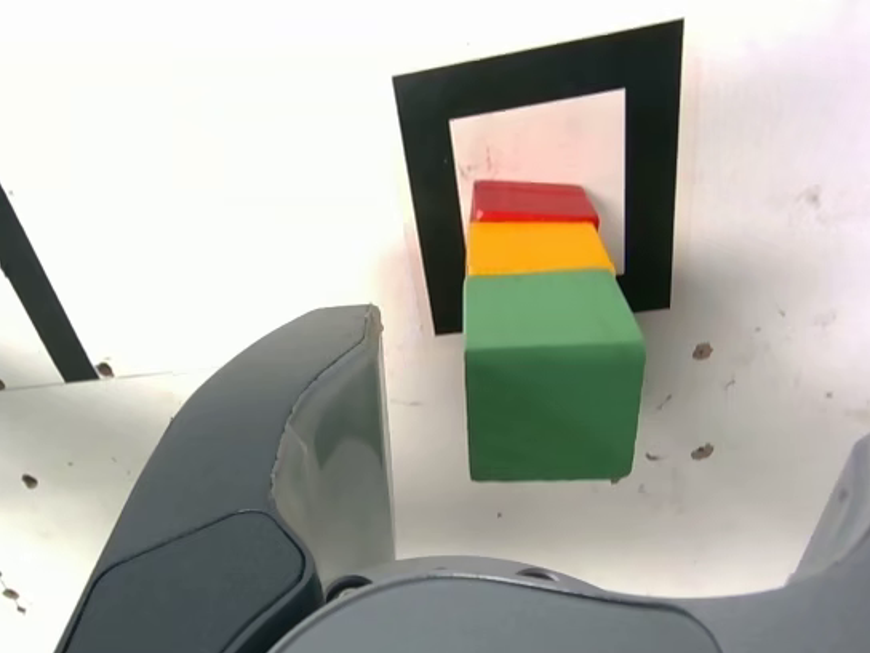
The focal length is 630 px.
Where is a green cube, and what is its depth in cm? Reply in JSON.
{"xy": [554, 336], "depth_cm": 14.5}
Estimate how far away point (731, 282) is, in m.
0.25
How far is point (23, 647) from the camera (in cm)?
45.5
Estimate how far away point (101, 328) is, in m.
0.29
